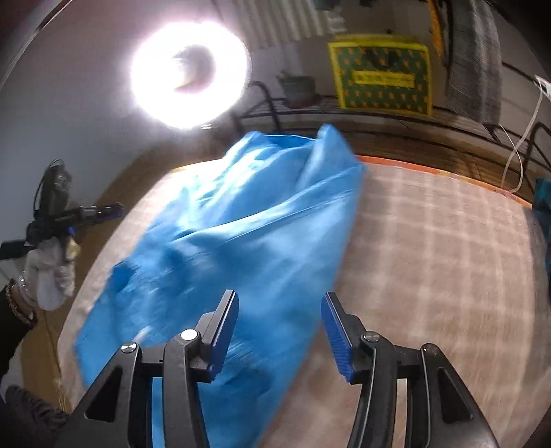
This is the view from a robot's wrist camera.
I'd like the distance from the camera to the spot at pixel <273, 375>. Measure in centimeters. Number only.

11.8

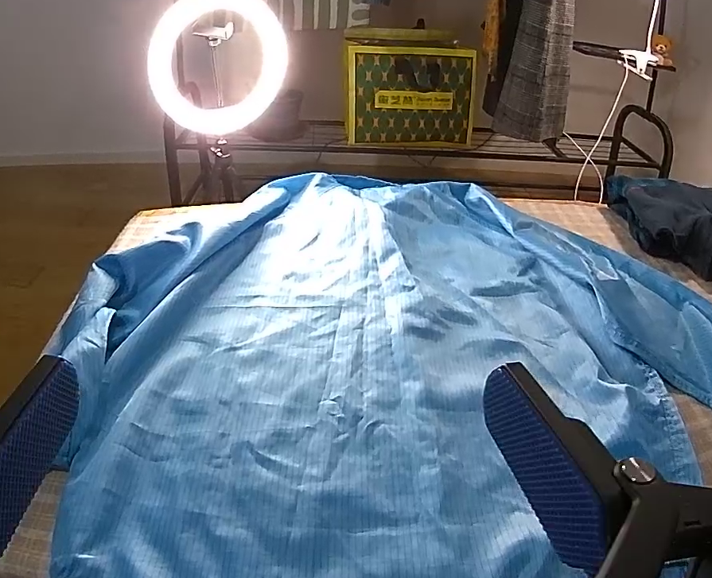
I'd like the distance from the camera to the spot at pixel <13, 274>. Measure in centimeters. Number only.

106.8

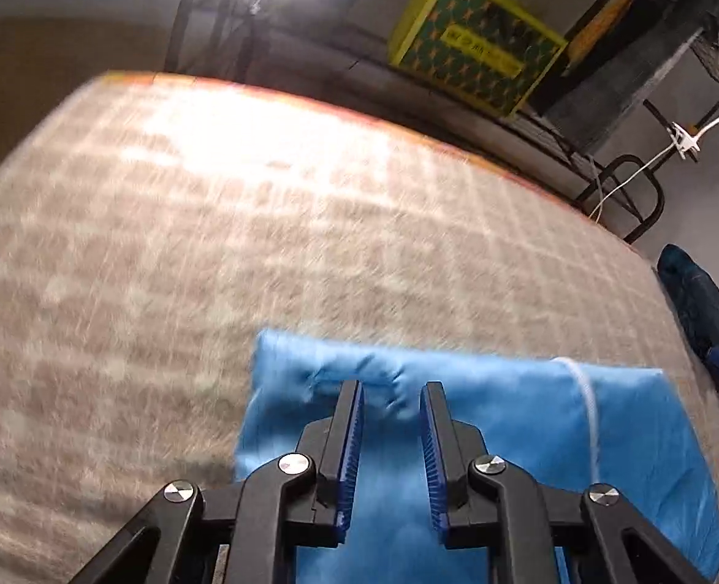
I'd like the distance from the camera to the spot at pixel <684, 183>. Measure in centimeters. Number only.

112.7

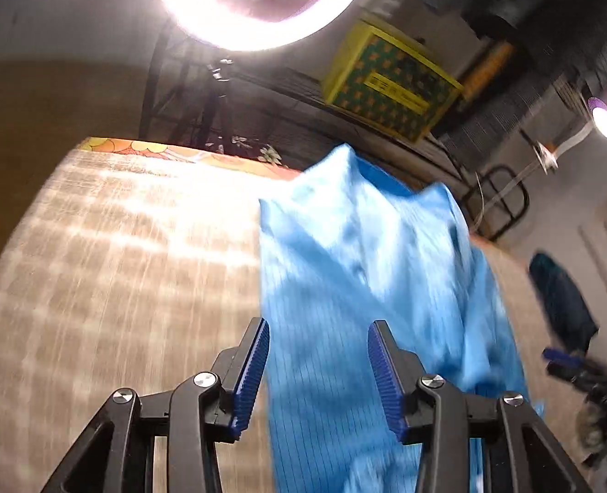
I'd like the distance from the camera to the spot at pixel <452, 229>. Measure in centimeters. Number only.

32.8

